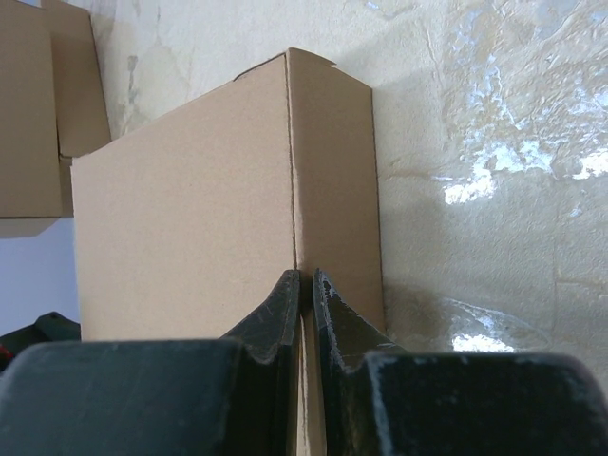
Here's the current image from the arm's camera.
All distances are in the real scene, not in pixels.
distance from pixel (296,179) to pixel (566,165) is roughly 0.10 meters
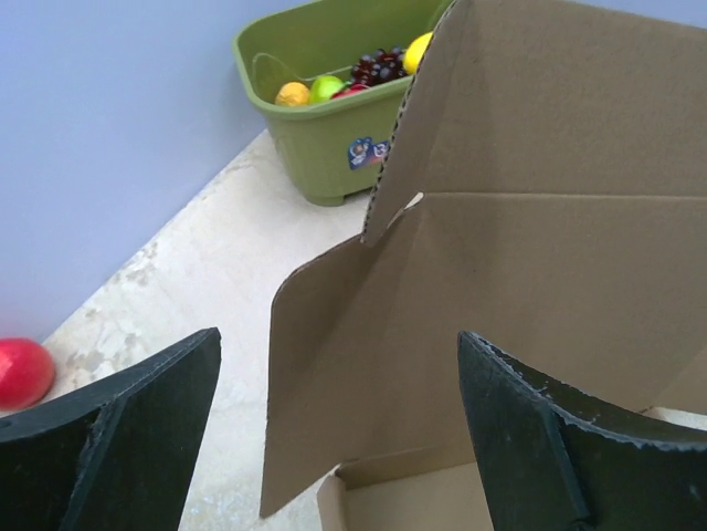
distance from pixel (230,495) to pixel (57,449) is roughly 0.38 meters
